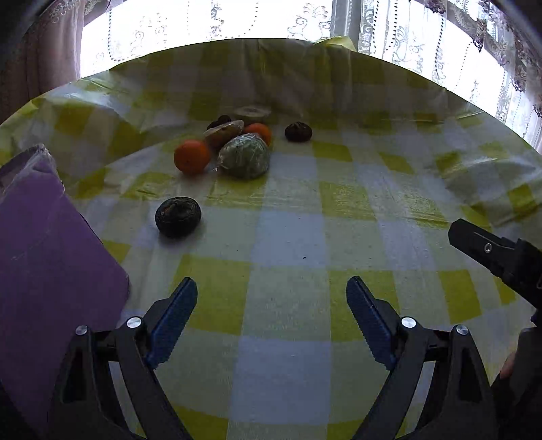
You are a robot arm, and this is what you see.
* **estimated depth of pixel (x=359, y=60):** 27.8 cm
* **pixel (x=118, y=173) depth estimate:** 22.7 cm
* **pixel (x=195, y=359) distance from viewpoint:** 10.3 cm
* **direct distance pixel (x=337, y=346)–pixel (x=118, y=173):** 31.7 cm
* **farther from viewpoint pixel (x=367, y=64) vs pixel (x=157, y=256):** Pixel (x=367, y=64)
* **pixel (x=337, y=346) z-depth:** 11.3 cm
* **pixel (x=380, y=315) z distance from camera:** 7.3 cm
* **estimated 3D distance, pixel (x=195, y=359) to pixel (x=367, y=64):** 48.7 cm
